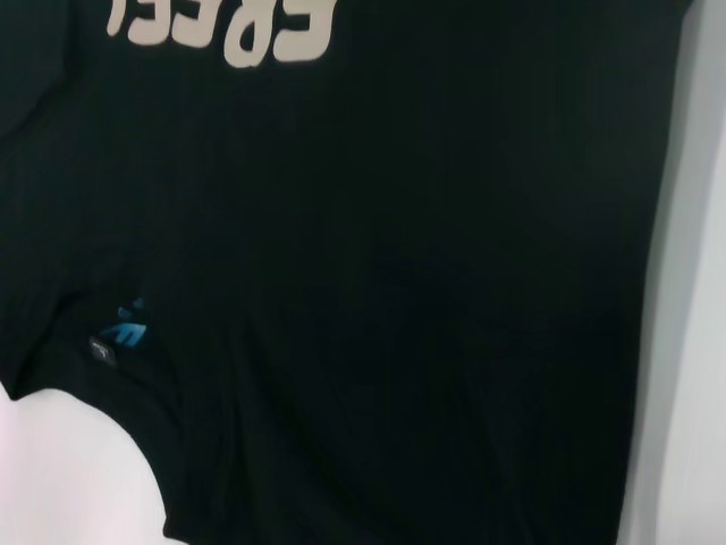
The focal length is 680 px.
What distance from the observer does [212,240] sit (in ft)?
1.035

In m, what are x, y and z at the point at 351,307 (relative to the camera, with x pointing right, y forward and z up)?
(-0.007, 0.264, -0.013)

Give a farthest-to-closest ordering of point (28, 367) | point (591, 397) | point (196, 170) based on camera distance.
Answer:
1. point (28, 367)
2. point (196, 170)
3. point (591, 397)

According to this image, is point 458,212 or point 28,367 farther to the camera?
point 28,367

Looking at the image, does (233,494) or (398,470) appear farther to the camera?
(233,494)

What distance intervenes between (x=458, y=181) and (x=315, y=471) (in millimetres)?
121

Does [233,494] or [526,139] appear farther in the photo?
[233,494]

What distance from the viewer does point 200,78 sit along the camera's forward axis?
0.341 metres

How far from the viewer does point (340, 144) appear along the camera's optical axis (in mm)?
281

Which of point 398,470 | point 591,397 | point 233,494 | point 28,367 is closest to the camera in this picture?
point 591,397

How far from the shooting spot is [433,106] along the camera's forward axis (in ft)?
0.842

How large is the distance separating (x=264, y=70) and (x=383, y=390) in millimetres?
158

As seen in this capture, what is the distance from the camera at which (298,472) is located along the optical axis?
265mm

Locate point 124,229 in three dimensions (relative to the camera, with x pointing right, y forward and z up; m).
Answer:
(-0.127, 0.358, 0.023)

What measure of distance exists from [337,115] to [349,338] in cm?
9.3

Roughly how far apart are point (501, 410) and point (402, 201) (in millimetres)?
85

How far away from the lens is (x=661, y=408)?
7.79 inches

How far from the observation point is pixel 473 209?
240 millimetres

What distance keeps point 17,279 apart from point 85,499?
5.67 inches

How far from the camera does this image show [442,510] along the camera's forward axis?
9.11 inches

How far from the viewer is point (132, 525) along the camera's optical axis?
319 mm

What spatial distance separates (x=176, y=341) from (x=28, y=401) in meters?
0.124

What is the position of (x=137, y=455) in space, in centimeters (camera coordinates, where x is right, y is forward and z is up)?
(-10.8, 32.4, -8.5)
